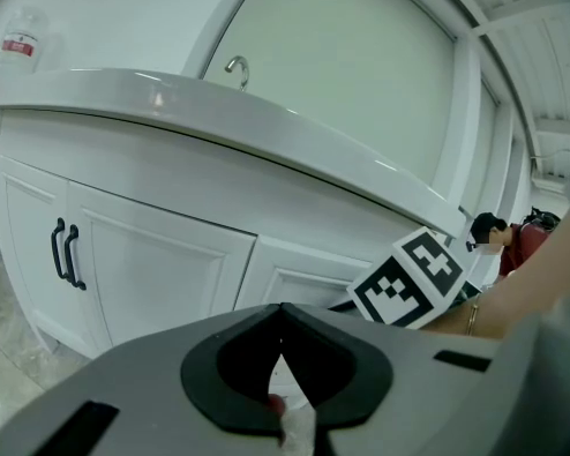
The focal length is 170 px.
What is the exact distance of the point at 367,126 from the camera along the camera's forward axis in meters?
0.826

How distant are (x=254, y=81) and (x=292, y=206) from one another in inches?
31.06

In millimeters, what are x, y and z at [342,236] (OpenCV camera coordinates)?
(82, 12, 245)

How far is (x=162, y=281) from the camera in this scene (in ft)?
0.710

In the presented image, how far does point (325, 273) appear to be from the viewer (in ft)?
0.831

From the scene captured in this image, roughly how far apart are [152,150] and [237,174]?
0.105 metres

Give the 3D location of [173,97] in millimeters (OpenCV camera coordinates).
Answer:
(-102, -120, 119)

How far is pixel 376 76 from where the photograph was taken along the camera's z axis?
2.420ft

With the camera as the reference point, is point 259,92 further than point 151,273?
Yes

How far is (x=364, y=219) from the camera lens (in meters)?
0.243

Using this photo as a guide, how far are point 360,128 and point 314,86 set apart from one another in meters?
0.331

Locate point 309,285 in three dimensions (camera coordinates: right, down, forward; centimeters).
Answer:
(3.8, 8.9, 25.9)

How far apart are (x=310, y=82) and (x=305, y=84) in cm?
3.4

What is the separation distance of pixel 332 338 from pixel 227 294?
214mm

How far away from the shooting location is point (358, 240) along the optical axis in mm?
253

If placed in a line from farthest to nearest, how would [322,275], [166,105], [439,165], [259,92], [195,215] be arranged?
[439,165]
[259,92]
[322,275]
[195,215]
[166,105]

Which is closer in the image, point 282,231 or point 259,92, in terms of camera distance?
point 282,231

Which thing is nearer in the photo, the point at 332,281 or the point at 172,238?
the point at 172,238

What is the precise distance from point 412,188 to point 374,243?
0.102 metres

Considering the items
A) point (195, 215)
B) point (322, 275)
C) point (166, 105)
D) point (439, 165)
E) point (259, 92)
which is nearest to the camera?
point (166, 105)

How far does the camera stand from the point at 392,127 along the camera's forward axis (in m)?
0.859

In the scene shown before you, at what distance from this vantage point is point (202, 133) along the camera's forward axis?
14.4 cm

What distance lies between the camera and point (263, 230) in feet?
0.720
